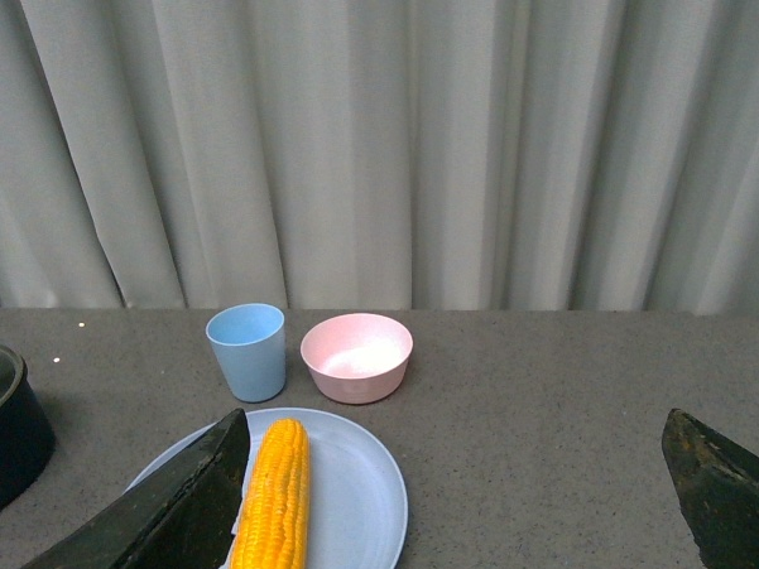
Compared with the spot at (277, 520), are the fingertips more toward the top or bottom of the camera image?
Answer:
The fingertips are nearer the top of the camera image than the spot at (277, 520).
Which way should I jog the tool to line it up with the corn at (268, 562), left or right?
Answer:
Left, judging by the image.
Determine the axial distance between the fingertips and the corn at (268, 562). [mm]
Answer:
Something like 118 mm.
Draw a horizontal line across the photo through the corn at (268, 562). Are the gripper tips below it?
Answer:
No.
